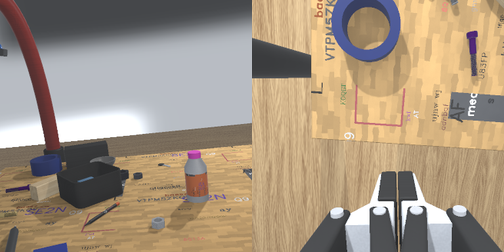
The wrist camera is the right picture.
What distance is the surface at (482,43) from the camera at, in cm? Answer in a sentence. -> Seen from the camera, the surface at (482,43) lies at a depth of 38.3 cm.
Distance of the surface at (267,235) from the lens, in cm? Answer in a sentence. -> From where the picture was taken, the surface at (267,235) is about 140.9 cm away.
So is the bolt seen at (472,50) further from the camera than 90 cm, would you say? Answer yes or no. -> no
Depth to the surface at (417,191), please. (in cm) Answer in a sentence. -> The surface at (417,191) sits 9.5 cm from the camera.
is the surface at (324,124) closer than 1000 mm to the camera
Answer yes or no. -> yes
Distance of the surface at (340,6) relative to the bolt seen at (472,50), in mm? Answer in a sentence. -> From the bolt seen at (472,50) to the surface at (340,6) it is 231 mm.
